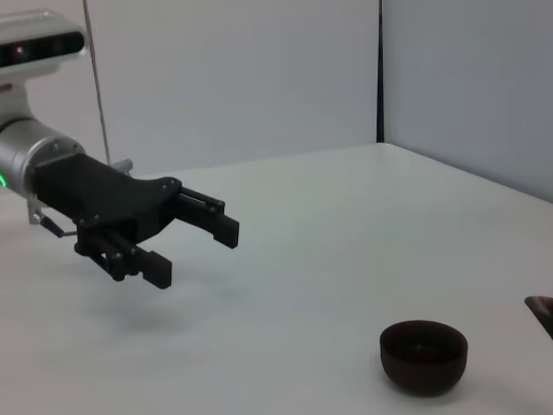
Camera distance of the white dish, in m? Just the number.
not visible
From the camera, how far is point (135, 108), in m? Just the number.
0.866
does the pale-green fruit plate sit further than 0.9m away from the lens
not in the image
Answer this for the image: point (147, 362) closer to the camera than point (331, 75)?
yes
Does this frame include the teacup?
yes
